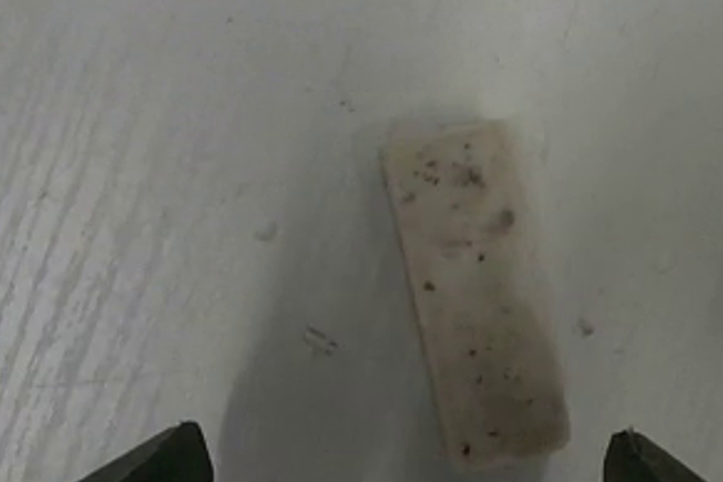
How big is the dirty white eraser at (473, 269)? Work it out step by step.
Actual size ~ 5.3 cm
Edges: (443, 134), (516, 459)
Size in pixels = sqrt((516 - 443)**2 + (459 - 134)**2) = 333 px
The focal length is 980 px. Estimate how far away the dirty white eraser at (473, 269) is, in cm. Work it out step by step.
Depth = focal length * actual size / size in pixels = 980 * 5.3 / 333 = 15.6 cm
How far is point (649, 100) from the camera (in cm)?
16.4
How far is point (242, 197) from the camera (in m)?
0.159
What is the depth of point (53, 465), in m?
0.160
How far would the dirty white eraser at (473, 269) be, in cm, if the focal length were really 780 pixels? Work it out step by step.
Depth = focal length * actual size / size in pixels = 780 * 5.3 / 333 = 12.4 cm
